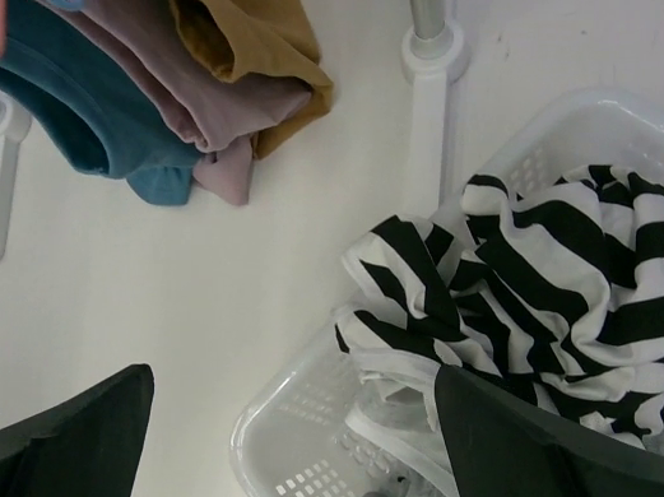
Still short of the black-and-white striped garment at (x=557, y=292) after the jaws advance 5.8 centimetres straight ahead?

Yes

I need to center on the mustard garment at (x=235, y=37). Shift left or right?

left

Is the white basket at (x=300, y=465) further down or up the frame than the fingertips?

The white basket at (x=300, y=465) is further down in the frame.

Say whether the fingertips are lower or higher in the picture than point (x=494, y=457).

In the picture, the fingertips appear higher than point (x=494, y=457).

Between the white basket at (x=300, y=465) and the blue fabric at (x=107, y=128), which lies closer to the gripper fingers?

The white basket is the closer one.

